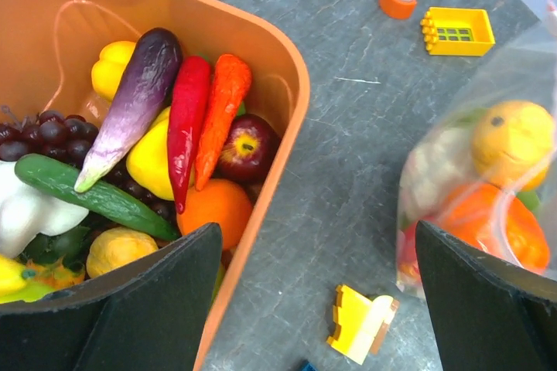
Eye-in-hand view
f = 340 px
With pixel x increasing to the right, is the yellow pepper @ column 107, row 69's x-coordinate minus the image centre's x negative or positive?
negative

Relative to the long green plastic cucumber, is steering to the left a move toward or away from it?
toward

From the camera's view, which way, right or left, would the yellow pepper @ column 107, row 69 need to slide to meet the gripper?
right

